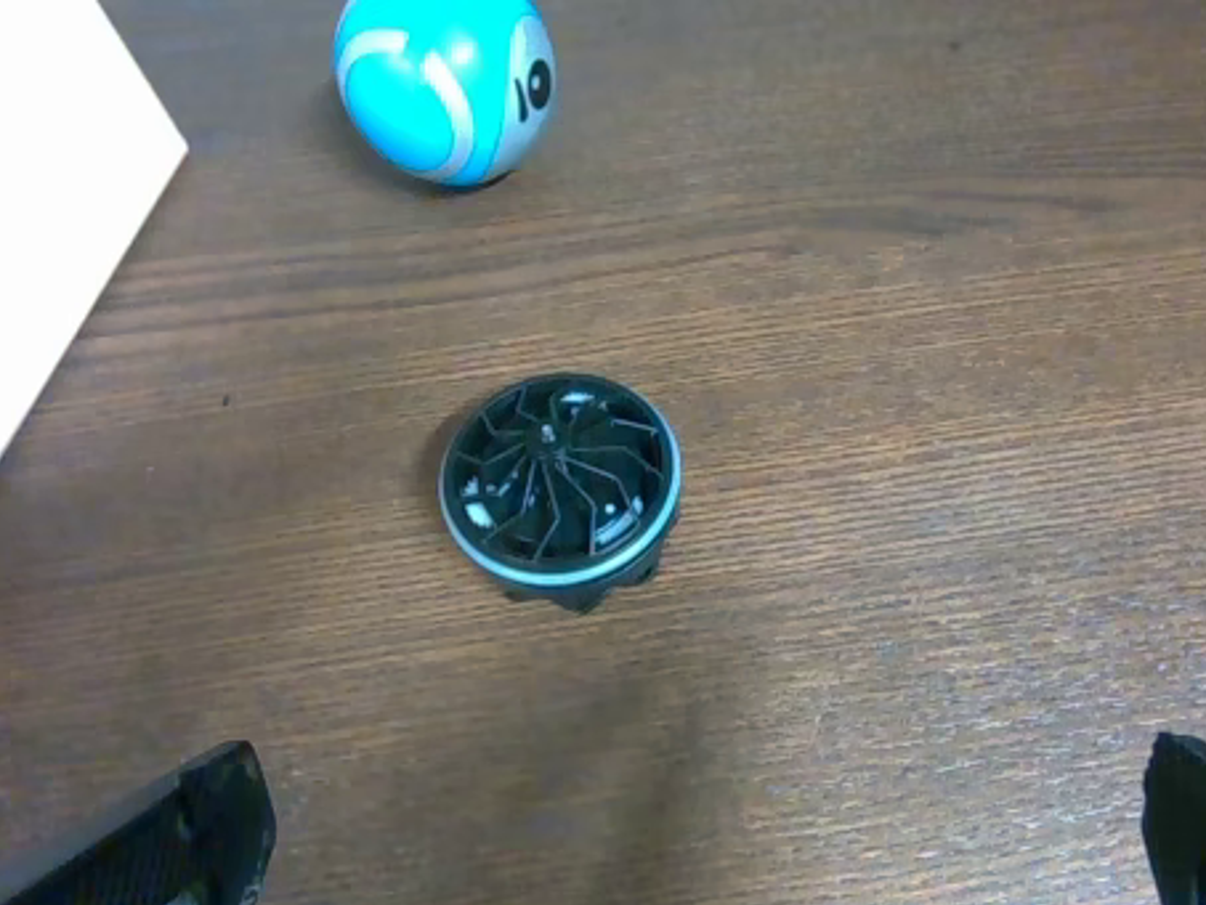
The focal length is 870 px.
To reach the blue ball in this image, which way should the black finned disc go vertically?
A: down
B: up
Answer: B
Is the black finned disc under 4.4 inches across?
A: Yes
B: No
Answer: A
